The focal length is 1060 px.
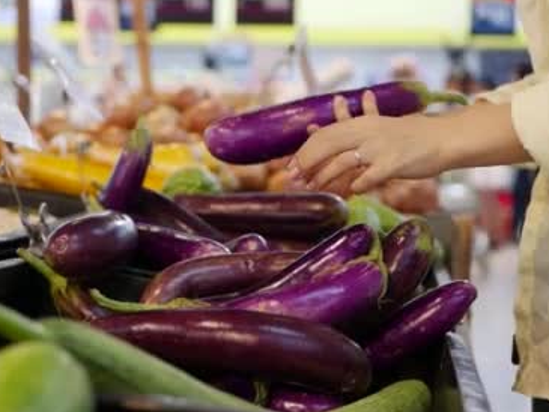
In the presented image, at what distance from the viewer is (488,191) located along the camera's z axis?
8.34 meters

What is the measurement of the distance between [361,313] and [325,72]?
3623mm

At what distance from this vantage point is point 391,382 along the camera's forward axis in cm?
135

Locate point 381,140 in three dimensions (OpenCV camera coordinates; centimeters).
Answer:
(14, -9, 139)

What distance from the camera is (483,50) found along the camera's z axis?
423 inches

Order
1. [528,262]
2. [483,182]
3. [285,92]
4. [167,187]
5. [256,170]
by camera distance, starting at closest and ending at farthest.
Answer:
[528,262]
[167,187]
[256,170]
[285,92]
[483,182]

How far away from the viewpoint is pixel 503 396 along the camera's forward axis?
3.92 metres

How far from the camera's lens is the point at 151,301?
1392 millimetres

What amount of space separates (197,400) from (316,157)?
551 millimetres

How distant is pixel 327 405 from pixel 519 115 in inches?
18.6

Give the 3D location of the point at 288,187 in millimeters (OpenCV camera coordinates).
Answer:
(34, -47, 2665)

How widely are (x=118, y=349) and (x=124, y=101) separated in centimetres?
304

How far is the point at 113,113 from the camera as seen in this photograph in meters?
3.63

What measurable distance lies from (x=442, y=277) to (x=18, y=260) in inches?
29.7

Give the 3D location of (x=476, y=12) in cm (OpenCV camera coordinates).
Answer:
(191, -183, 1013)

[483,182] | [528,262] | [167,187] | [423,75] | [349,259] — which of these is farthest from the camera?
[423,75]

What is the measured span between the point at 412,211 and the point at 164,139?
2.67ft

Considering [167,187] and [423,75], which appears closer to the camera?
[167,187]

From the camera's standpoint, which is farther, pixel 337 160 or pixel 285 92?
pixel 285 92

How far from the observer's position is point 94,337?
34.7 inches

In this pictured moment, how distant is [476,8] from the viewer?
10121 mm

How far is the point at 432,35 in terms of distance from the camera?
433 inches

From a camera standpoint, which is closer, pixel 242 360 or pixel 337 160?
pixel 242 360
